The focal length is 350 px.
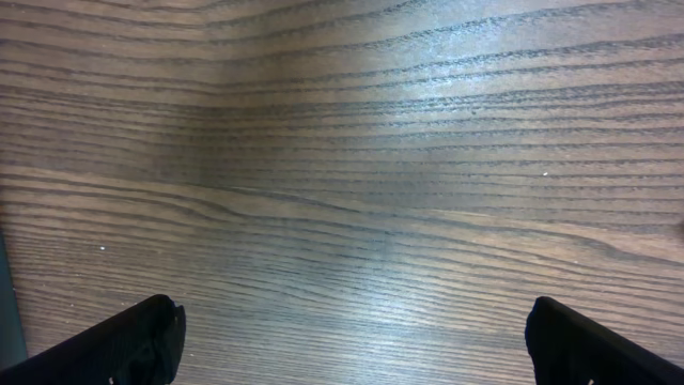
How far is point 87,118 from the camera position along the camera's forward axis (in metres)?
0.168

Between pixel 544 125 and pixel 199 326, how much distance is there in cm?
21.8

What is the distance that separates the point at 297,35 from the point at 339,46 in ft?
0.062

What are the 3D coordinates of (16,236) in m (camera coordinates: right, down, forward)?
(-0.182, 0.024, 0.192)

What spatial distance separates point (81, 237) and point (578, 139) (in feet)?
0.863

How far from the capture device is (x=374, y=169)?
0.172m

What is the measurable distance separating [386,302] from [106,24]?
0.195 metres

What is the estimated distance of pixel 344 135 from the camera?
167 millimetres

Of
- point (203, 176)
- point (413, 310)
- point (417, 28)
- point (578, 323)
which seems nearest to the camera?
point (578, 323)

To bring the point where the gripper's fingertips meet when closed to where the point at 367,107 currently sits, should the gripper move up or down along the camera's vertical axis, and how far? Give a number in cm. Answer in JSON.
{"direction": "up", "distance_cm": 7.4}

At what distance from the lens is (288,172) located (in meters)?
0.174

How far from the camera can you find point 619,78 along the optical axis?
6.05 inches

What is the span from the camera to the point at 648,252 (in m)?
0.181

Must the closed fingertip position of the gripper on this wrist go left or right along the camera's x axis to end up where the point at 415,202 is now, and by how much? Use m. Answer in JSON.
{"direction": "right", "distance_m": 0.037}

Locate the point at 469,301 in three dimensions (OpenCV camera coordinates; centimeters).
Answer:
(7.1, 6.1, 19.5)

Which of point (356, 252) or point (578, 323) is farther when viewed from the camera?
point (356, 252)

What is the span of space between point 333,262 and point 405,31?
11.9cm

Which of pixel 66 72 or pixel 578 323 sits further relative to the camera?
pixel 66 72

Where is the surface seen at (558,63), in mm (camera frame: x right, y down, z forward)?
(95, -58, 153)

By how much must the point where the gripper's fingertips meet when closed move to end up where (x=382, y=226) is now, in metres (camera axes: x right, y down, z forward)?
(0.021, -0.017, 0.086)

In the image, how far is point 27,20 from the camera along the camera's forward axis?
155mm

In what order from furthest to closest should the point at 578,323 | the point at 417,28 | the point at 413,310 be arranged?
the point at 413,310 > the point at 417,28 > the point at 578,323

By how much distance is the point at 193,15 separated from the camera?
15.2 centimetres

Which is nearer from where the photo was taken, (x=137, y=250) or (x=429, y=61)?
(x=429, y=61)

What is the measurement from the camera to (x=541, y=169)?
168 millimetres

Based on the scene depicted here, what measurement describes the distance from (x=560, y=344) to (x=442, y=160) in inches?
4.05

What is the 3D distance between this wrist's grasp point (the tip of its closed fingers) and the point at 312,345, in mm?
130
